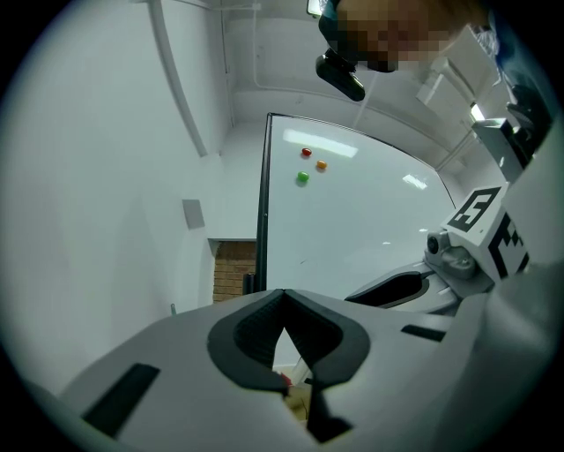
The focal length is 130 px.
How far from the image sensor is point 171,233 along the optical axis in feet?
2.073

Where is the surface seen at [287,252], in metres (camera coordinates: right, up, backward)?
(0.010, -0.049, -0.240)

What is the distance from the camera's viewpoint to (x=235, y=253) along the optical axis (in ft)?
3.487

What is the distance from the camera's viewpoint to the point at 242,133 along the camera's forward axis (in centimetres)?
142.3

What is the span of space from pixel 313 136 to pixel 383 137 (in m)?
2.191

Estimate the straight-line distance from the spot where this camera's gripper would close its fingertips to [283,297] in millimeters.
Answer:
12

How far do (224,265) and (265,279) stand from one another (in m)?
0.960

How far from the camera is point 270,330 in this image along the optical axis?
0.269 feet

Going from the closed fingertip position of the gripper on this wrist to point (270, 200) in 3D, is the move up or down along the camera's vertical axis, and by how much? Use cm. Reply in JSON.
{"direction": "up", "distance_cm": 10.5}

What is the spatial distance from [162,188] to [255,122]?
1483 millimetres

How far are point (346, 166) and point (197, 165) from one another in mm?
1054

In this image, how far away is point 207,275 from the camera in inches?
36.85

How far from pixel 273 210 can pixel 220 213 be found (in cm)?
92.9

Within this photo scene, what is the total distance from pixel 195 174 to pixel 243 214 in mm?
499

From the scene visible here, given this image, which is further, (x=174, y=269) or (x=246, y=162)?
(x=246, y=162)

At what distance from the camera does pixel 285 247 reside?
24.3 cm

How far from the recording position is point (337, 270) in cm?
24.1

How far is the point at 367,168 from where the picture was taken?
0.376 meters

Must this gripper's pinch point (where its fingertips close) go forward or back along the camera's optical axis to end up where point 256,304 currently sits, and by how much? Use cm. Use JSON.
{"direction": "back", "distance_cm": 3.0}

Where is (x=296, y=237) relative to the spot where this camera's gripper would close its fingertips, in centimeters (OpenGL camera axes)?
(1.9, 3.1, -14.4)

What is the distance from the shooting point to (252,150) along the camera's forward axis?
1.329 metres

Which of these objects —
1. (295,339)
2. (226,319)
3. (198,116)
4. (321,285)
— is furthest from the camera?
(198,116)

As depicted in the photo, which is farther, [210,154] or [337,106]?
[337,106]

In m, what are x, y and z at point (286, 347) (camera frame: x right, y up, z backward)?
(0.007, -0.204, -0.177)

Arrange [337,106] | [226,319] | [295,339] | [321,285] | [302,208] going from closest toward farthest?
1. [226,319]
2. [295,339]
3. [321,285]
4. [302,208]
5. [337,106]

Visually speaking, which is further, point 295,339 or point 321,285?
point 321,285

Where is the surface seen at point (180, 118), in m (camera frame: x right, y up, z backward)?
(-0.655, 0.686, -0.586)
